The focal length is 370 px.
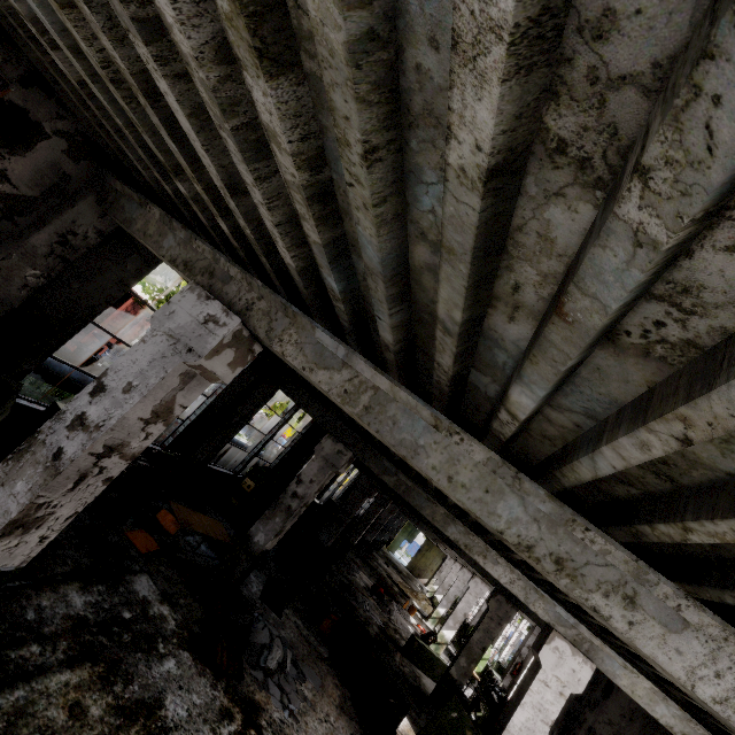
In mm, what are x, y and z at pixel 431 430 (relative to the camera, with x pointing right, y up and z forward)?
(488, -479, 2812)

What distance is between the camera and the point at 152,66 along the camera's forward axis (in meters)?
2.09

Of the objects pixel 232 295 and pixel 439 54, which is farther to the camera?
pixel 232 295

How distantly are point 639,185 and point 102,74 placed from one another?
3636 mm

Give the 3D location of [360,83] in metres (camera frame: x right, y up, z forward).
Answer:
(-0.02, 0.94, 1.22)

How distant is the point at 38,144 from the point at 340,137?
16.1ft

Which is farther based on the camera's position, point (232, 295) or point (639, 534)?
point (232, 295)

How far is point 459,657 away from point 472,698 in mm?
4467

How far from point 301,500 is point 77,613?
4.43 m

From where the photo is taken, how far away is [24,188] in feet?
14.3

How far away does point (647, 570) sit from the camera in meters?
2.19

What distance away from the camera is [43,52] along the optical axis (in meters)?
3.44

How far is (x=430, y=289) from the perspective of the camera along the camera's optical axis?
2.20 m

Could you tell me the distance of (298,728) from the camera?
599 centimetres

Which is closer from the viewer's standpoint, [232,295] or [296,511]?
[232,295]

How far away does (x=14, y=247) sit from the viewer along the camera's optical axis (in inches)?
175

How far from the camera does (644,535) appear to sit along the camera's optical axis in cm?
234

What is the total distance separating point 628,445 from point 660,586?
45.9 inches

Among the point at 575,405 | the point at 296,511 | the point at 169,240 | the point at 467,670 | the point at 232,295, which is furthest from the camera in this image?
the point at 467,670

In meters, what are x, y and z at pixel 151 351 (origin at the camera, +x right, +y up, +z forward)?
(-2.04, 0.15, 3.46)

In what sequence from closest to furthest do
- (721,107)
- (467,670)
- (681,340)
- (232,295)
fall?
(721,107) < (681,340) < (232,295) < (467,670)

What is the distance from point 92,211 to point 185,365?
10.1 ft

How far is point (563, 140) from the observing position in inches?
41.9
